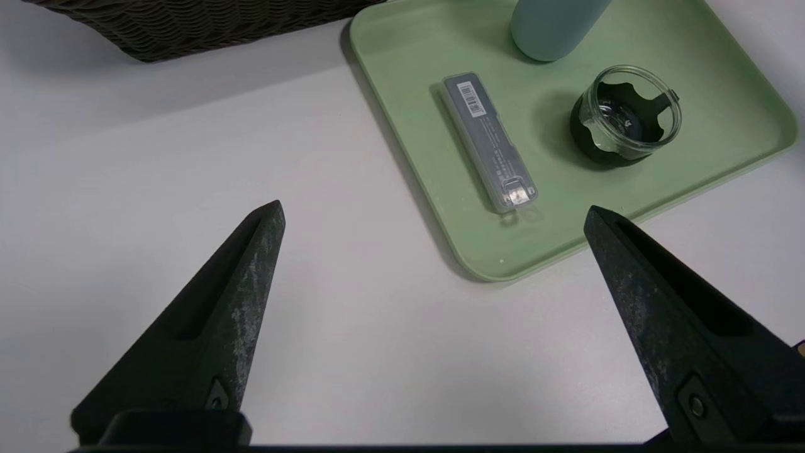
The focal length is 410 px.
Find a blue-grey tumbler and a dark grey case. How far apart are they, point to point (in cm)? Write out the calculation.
Blue-grey tumbler: at (553, 29), depth ≈ 33.8 cm
Dark grey case: at (489, 142), depth ≈ 32.7 cm
Gap in the image plane ≈ 11.3 cm
Depth gap = 33.8 - 32.7 = 1.1 cm
Distance = sqrt(gap in the image plane^2 + depth gap^2) = sqrt(11.3^2 + 1.1^2) = 11.4 cm
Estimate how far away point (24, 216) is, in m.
0.28
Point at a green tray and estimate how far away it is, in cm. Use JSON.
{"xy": [723, 57], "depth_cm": 42.0}
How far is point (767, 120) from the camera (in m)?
0.40
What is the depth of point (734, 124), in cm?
39.1
